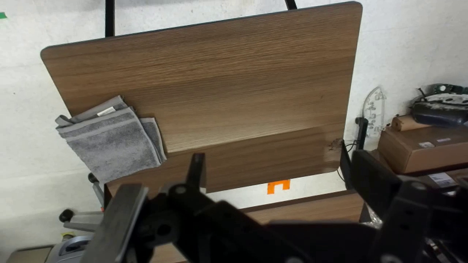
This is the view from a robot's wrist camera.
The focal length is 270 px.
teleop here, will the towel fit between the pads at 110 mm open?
Nope

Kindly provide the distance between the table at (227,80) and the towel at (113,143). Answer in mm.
About 280 mm

